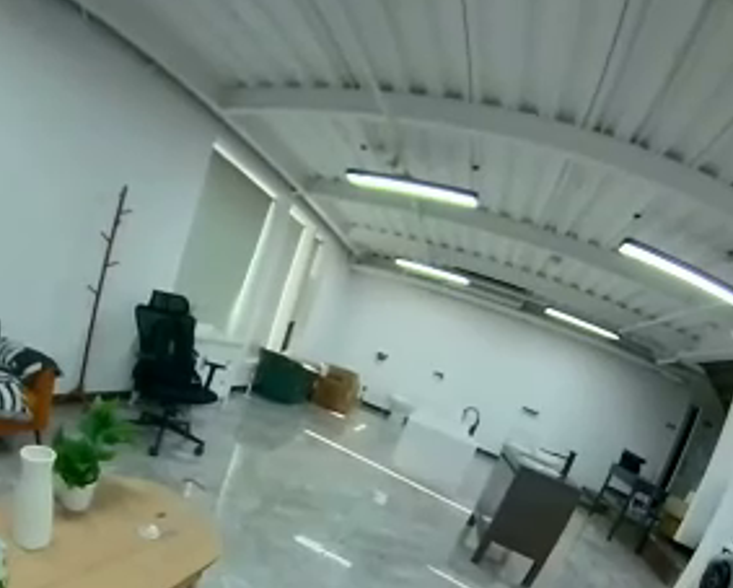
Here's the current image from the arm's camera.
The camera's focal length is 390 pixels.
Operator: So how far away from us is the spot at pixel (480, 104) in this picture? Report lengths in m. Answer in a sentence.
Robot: It's about 2.70 m away.
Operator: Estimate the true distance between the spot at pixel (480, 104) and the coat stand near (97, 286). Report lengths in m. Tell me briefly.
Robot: Around 2.91 m, point to point.
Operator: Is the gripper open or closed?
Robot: The gripper can't be seen clearly in this photo, so I can't tell.
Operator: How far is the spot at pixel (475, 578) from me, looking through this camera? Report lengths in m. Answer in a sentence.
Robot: It's 2.10 m away.
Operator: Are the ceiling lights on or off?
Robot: Switched on
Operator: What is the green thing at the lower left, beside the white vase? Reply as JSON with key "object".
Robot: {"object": "potted plant"}
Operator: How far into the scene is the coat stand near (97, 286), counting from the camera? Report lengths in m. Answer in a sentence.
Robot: The camera is 2.44 m from the coat stand near (97, 286).
